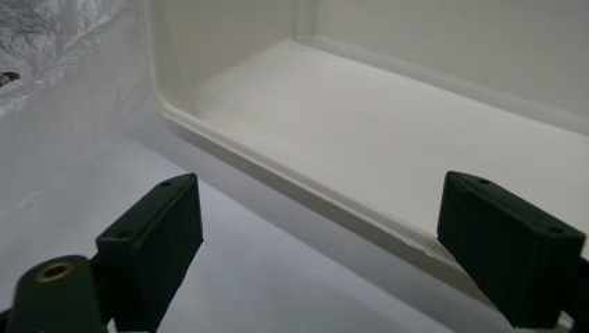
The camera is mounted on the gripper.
camera depth of pixel (271, 287) (meters) = 0.123
sensor-to-pixel (386, 17) distance (meters) = 0.267
depth to pixel (109, 144) (meters) = 0.176
depth at pixel (177, 96) (meters) = 0.183
lens-to-pixel (570, 14) distance (meters) = 0.205
pixel (291, 274) depth value (meters) = 0.128
estimated depth of pixel (436, 95) (meters) = 0.245
